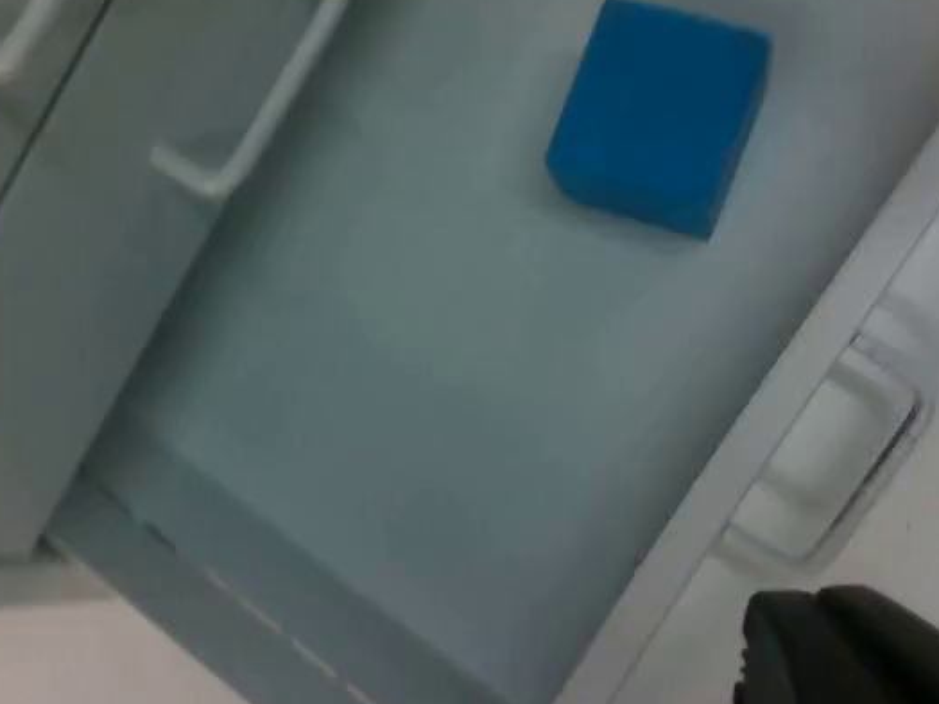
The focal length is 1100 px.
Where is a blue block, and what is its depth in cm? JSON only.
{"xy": [662, 117], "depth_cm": 32.2}
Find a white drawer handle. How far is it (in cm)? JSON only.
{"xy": [825, 475], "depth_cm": 33.7}
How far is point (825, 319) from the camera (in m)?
0.290
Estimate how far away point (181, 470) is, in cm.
41.3
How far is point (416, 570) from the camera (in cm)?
38.0
